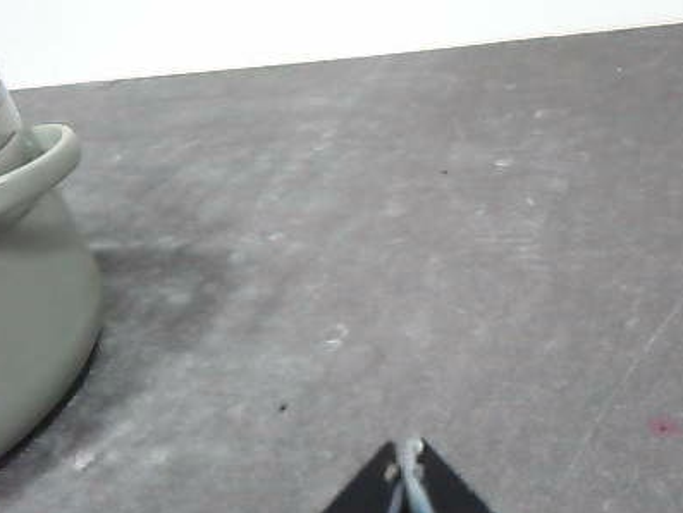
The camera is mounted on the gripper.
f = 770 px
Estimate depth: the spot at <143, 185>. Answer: 60.7 cm
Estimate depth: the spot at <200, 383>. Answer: 36.9 cm
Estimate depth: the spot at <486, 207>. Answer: 46.4 cm
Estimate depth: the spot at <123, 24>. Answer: 87.4 cm
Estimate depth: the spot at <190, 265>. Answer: 47.6 cm
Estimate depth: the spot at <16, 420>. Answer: 32.9 cm
